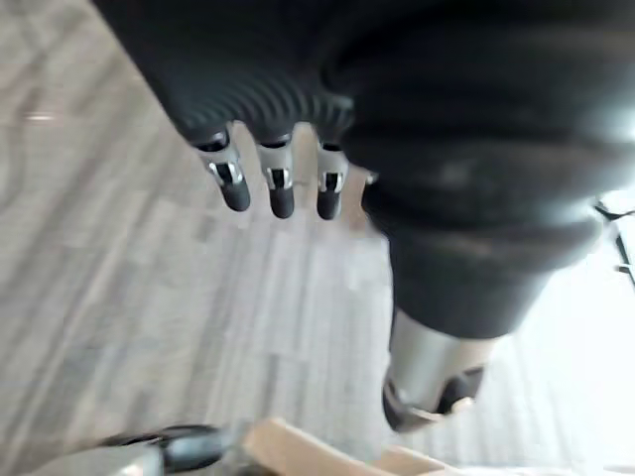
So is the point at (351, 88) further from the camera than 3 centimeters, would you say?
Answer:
Yes
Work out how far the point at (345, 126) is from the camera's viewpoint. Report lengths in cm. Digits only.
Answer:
6.7
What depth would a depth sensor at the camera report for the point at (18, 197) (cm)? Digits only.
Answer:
51.2
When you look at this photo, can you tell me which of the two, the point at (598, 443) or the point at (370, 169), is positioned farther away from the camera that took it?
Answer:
point at (598, 443)
